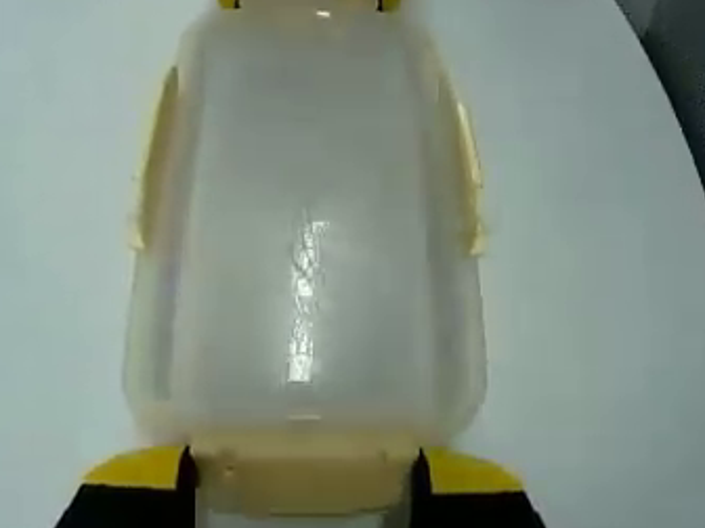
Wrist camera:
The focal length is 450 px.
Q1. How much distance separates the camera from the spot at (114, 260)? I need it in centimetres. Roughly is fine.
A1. Estimated at 15 cm.

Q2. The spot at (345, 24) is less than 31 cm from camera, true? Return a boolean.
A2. True

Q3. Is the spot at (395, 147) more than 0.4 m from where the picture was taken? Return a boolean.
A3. False

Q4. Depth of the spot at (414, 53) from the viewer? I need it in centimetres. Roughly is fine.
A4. It's about 18 cm away.

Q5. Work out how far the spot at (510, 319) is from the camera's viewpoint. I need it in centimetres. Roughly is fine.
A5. Estimated at 16 cm.

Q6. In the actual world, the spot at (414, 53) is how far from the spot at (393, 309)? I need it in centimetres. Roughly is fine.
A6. 12 cm

